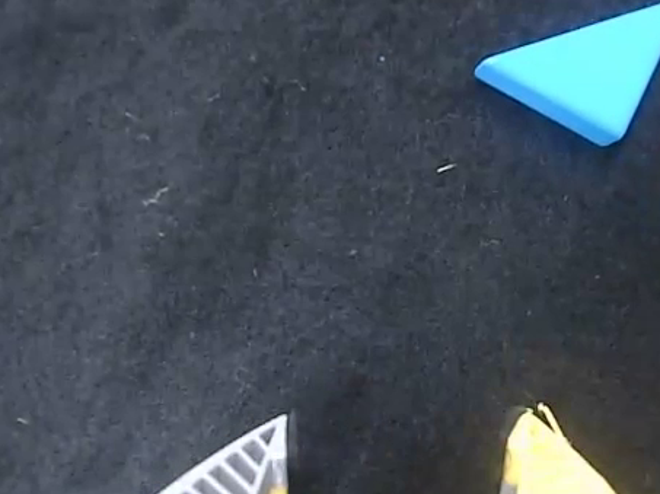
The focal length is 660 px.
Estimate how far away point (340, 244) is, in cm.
13.8
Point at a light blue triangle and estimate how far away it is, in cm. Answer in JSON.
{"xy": [587, 75], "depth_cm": 13.8}
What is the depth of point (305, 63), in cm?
13.7
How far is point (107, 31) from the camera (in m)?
0.133
